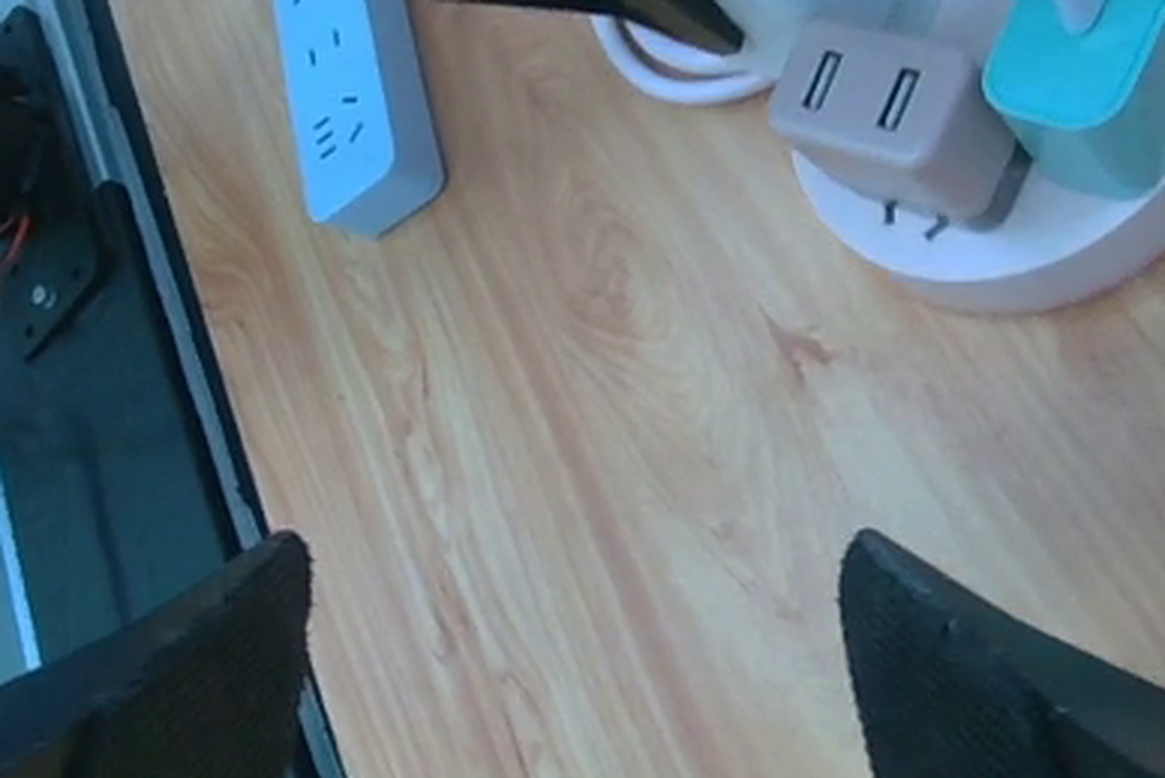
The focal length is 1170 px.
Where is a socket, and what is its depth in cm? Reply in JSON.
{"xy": [349, 55], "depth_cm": 40.2}
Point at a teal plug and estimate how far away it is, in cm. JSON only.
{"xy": [1097, 100], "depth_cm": 20.3}
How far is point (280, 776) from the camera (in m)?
0.131
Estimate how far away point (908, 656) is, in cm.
12.1
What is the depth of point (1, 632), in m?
0.510
